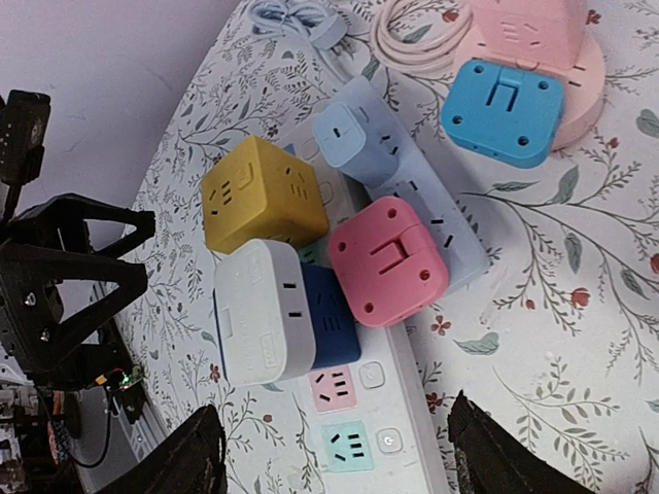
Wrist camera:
Question: Rotate the picture so its left edge becomes the top. Is the pink plug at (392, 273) now below or above the yellow cube at (259, 192)?
Answer: below

Question: If I stand where the camera is, which way do I move my hand to go from the yellow cube at (259, 192) to the pink plug, right or left?
Answer: right

